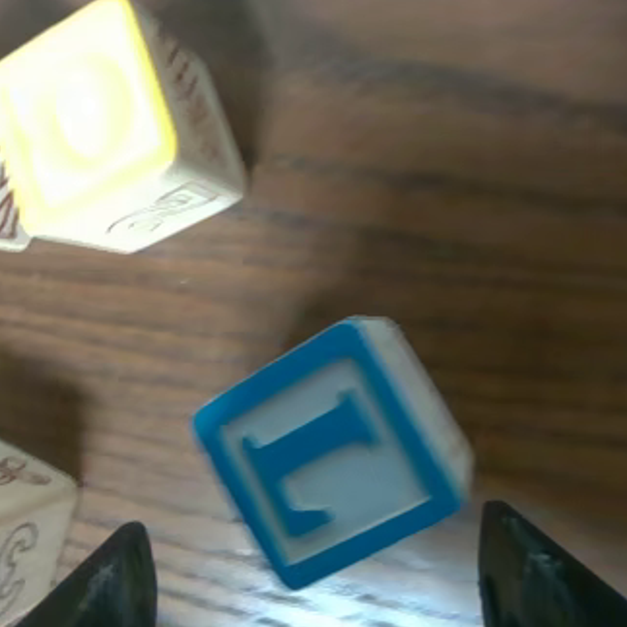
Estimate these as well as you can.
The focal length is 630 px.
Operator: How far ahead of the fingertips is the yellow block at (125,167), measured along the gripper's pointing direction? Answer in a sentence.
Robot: The gripper's remaining advance to be level with the yellow block at (125,167) is 0.026 metres.
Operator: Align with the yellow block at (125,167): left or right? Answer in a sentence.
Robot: For alignment with the yellow block at (125,167), the direction of travel is left.
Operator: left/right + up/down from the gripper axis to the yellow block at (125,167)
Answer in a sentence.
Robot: The sideways and vertical offset from the gripper's axis to the yellow block at (125,167) is 0.027 metres to the left and 0.055 metres up.
